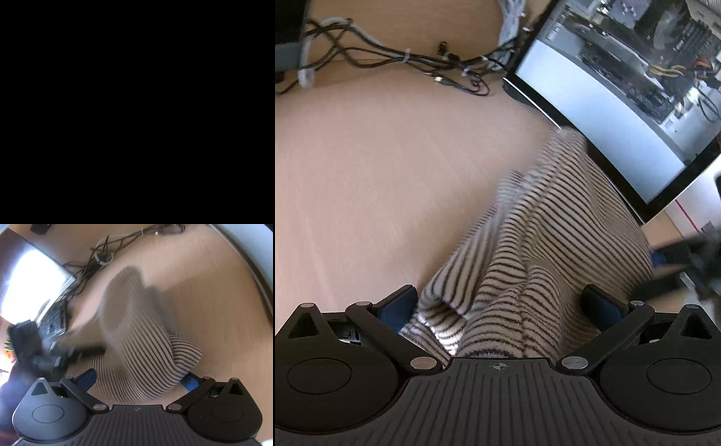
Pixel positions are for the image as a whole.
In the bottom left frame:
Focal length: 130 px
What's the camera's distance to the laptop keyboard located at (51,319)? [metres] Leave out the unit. 0.477
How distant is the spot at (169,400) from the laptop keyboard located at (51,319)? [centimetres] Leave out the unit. 56.4
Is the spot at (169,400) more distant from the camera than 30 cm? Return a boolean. False
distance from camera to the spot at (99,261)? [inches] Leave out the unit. 14.8
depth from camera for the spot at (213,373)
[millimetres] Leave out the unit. 133
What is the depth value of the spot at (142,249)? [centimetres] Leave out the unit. 31.0
